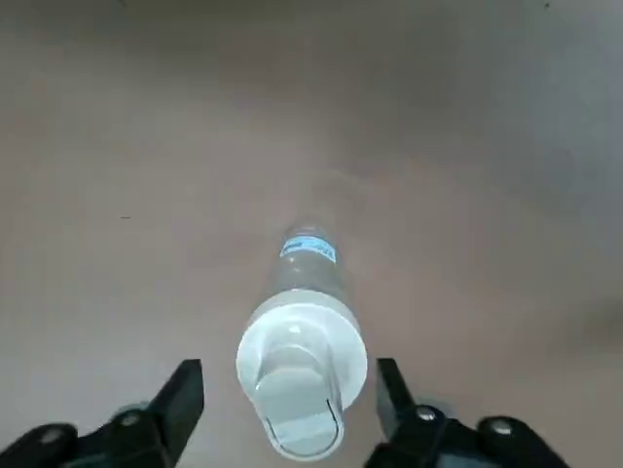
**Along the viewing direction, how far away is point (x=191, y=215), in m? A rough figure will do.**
approx. 0.38 m

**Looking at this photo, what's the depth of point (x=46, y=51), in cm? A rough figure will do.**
approx. 35 cm

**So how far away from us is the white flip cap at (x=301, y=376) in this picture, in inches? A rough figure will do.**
approx. 5 in

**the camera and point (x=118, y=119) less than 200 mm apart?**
no

